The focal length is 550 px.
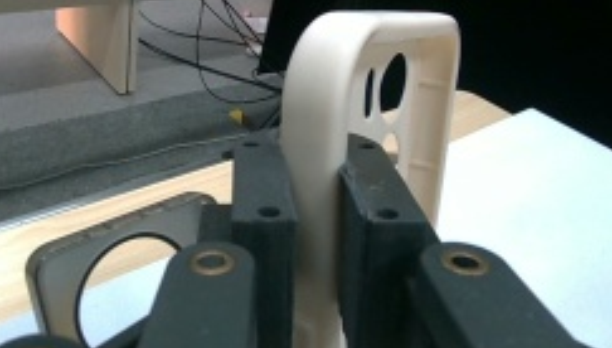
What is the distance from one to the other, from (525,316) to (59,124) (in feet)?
5.607

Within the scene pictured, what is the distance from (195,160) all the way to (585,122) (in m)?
0.995

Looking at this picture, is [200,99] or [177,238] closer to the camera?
[177,238]

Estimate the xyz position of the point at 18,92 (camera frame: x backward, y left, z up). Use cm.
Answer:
(-167.3, 92.6, 26.2)

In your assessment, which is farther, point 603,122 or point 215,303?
point 603,122

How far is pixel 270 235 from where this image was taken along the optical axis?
0.080m

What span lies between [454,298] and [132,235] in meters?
0.164

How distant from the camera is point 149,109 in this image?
1.746 metres

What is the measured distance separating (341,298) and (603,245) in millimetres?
486

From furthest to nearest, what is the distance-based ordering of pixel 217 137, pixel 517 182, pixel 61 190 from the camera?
pixel 217 137
pixel 61 190
pixel 517 182

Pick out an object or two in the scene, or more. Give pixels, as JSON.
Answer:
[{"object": "case", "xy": [356, 89]}]

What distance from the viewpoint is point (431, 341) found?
0.246 feet

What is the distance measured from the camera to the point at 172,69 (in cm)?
198.3

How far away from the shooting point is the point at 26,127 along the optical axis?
1543 mm

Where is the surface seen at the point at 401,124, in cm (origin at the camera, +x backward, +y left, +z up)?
(-18.0, -3.1, 1.6)

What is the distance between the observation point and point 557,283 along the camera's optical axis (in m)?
0.457

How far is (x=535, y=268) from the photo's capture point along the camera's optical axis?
0.466 meters

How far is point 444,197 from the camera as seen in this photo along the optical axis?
518 millimetres
